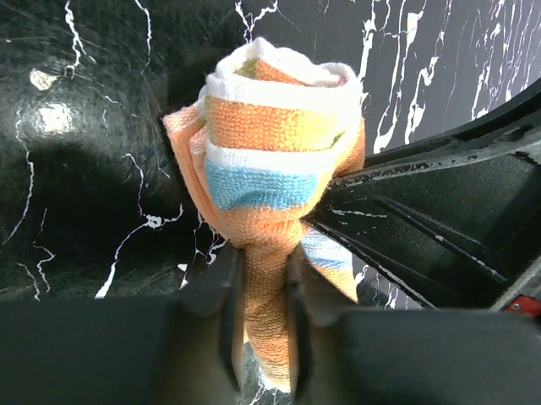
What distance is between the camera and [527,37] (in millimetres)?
368

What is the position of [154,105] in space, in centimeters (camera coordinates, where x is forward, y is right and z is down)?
(11.6, -4.2, -3.6)

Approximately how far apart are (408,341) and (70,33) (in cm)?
11.5

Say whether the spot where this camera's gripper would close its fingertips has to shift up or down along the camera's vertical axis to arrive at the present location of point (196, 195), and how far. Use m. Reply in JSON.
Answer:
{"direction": "up", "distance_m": 0.023}

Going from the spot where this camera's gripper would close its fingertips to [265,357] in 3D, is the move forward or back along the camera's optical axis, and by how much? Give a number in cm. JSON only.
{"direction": "back", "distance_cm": 2.3}

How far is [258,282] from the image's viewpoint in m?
0.118

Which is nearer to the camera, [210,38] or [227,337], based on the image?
[227,337]

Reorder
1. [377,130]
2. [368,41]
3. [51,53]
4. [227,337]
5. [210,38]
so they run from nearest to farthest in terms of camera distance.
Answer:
[227,337], [51,53], [210,38], [368,41], [377,130]

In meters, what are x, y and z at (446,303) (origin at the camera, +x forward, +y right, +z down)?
(0.116, 0.062, 0.035)

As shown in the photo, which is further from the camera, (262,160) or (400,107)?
(400,107)

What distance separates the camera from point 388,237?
0.401 ft

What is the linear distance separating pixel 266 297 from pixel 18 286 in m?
0.080

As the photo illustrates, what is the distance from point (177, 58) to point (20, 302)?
0.345ft

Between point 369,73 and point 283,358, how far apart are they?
162mm

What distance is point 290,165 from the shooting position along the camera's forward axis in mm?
98

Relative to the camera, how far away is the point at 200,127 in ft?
0.373

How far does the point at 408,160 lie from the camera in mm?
114

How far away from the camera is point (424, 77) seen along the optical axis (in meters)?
0.238

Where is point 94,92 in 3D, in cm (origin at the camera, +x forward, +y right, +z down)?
(10.3, -5.6, -3.6)

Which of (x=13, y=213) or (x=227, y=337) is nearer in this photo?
(x=227, y=337)

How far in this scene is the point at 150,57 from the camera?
111 millimetres

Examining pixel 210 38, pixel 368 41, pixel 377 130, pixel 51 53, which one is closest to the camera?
pixel 51 53

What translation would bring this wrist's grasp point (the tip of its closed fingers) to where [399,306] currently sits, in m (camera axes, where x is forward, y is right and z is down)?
(0.161, 0.123, 0.077)

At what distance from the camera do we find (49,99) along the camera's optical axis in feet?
0.314

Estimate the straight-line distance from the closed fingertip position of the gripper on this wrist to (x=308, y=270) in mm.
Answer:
46

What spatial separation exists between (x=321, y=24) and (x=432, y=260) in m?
0.120

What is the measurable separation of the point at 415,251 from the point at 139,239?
10.3 cm
